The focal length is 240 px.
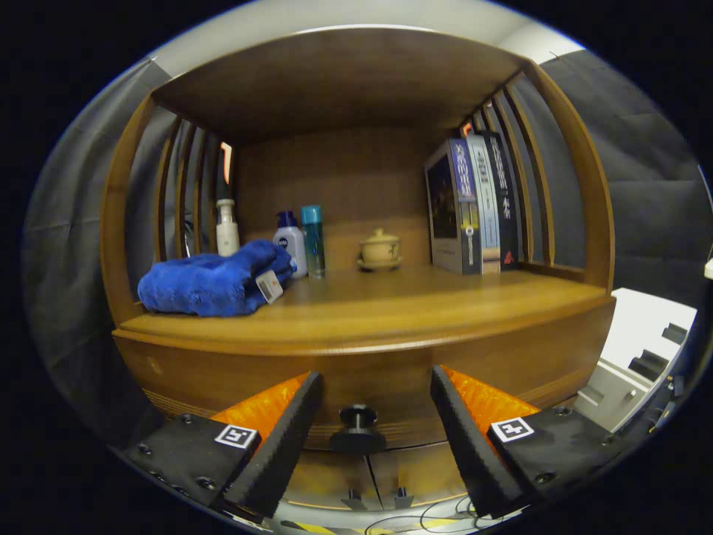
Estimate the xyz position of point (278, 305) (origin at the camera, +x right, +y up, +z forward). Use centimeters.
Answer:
(-8.7, -4.8, 25.9)

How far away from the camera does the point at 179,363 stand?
15.8 centimetres

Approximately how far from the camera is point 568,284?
0.209 meters

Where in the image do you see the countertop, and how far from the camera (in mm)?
(373,308), 227 mm

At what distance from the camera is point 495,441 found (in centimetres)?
5.1

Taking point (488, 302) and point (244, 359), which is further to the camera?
point (488, 302)

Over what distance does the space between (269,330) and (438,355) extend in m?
0.132

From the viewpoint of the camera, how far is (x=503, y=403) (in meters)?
0.079

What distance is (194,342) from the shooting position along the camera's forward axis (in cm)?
16.0

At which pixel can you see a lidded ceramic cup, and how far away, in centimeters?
(379, 250), 44.7 centimeters

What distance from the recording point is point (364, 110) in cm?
41.1

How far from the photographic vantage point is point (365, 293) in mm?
292

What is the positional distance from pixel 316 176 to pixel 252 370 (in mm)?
494

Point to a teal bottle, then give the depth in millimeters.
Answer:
(313, 241), 458 millimeters

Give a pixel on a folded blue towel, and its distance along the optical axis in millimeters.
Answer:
(210, 282), 213 millimeters

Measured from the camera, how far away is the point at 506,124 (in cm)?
28.8

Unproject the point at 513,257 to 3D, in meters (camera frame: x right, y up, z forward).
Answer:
(0.256, 0.022, 0.339)

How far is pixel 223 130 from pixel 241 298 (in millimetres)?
468

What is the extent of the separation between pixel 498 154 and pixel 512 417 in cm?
42.4

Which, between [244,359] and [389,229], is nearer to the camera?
[244,359]

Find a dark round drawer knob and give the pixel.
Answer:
(357, 425)

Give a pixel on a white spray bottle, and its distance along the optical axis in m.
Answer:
[226,229], 0.438 m

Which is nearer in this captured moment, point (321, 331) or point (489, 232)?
point (321, 331)
